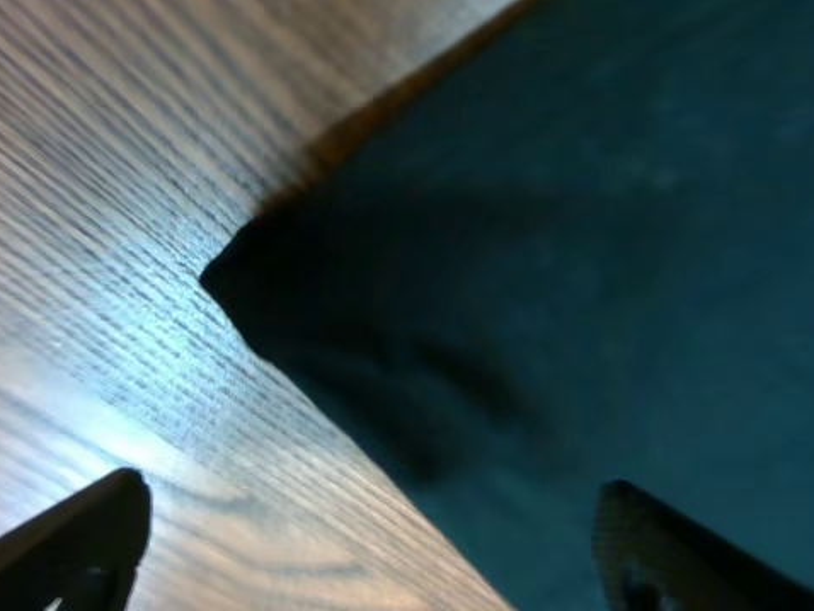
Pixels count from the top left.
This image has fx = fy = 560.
How far is the black fabric located at (583, 295) in front of your fingers, counting only the direction they point? Report lengths in meters. Roughly is fine. Leave out the unit. Answer: 0.04
The black fabric located at (583, 295) sits on which side of the fingers, left or right? Answer: right
wrist cam: the black fabric located at (583, 295) above or below the jaws' center line, how far
Report lengths in meters. Roughly is fine. Leave out the unit. Positive means up. Answer: 0.02
